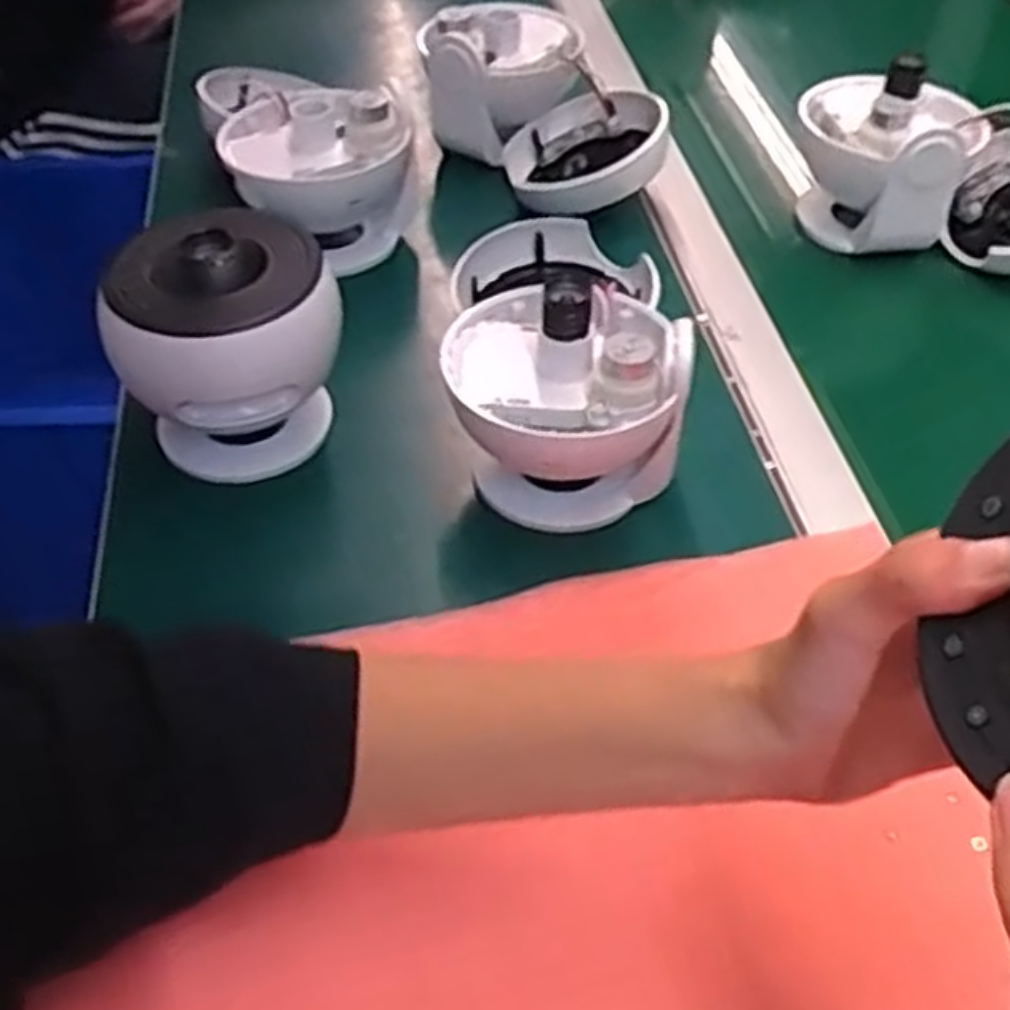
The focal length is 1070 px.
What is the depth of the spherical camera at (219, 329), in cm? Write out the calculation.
Edge pixels: (226, 207), (227, 485)
True span ≈ 14.2 cm
Apparent span = √((227 − 226)² + (485 − 207)²) = 278 px
Depth = focal length × true span / apparent span = 1070 × 14.2 / 278 = 54.7 cm
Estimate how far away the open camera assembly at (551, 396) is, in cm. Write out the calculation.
Edge pixels: (567, 217), (567, 534)
True span ≈ 15.9 cm
Apparent span = 534 − 217 = 317 px
Depth = focal length × true span / apparent span = 1070 × 15.9 / 317 = 53.7 cm
